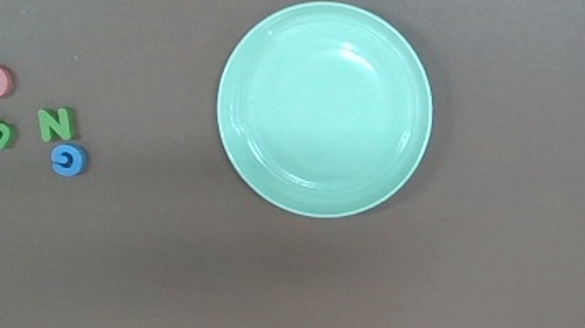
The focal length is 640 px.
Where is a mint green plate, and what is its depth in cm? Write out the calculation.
Position in the image: (323, 107)
Edges: (324, 2), (324, 216)
Size in the image = 216 - 2 = 214 px
Real size: about 19.8 cm
Distance = focal length * real size / size in the image = 640 * 19.8 / 214 = 59.2 cm
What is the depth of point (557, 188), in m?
0.617
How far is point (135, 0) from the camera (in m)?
0.597
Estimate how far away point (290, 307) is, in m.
0.653
